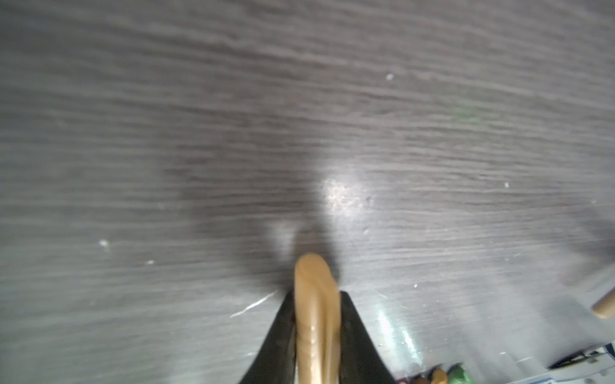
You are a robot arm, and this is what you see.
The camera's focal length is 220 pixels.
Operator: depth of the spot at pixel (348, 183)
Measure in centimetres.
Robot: 6.7 centimetres
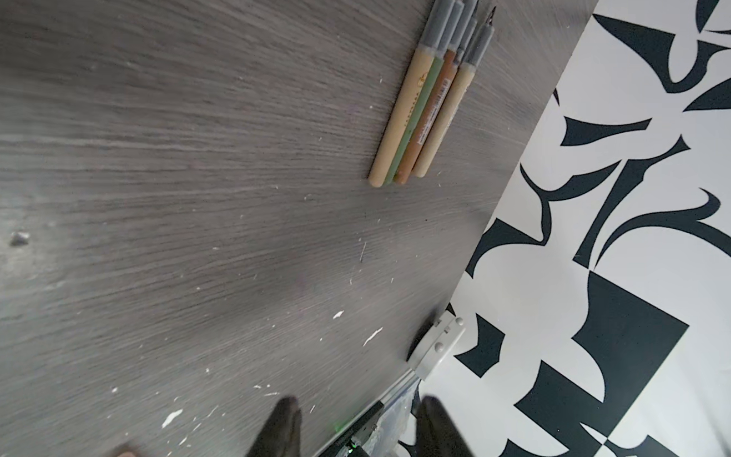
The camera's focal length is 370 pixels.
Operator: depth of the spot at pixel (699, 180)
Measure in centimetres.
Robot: 52.2 centimetres
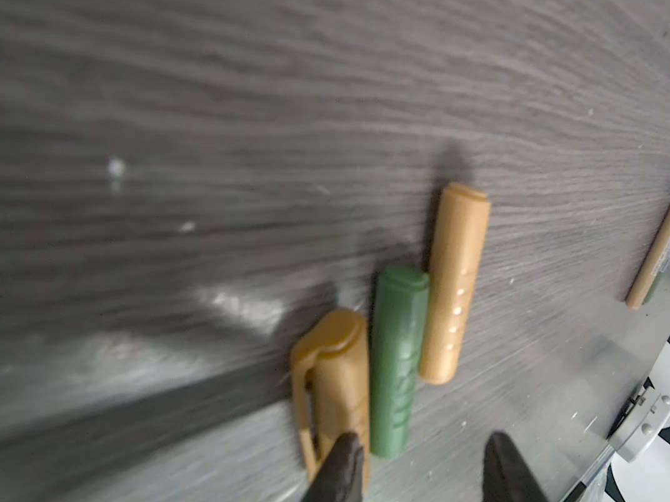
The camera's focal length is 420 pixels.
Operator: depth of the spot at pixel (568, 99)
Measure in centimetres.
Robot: 11.7 centimetres
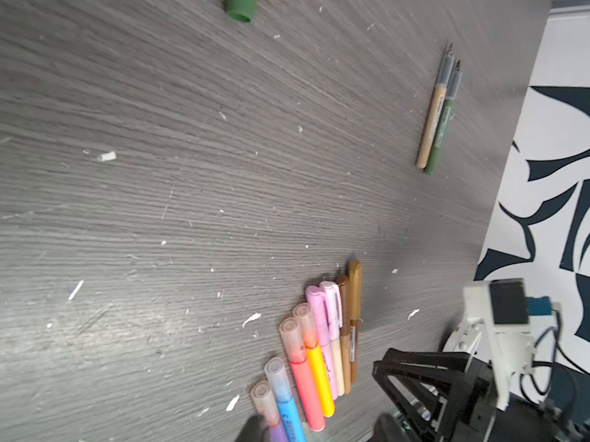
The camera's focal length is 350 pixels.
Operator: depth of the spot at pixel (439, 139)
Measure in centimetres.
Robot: 38.7 centimetres
